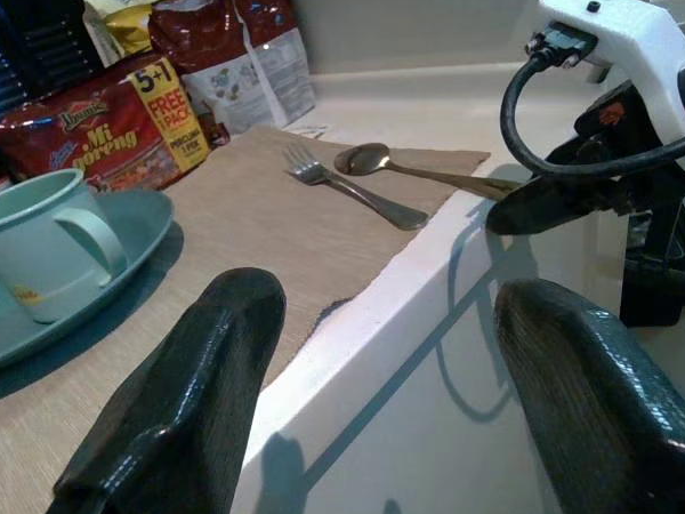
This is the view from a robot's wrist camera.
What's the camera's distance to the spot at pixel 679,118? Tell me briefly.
I'd estimate 18.8 cm.

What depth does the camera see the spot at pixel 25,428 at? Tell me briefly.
It's 24.8 cm away.

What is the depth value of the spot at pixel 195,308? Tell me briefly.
The spot at pixel 195,308 sits about 7.8 cm away.

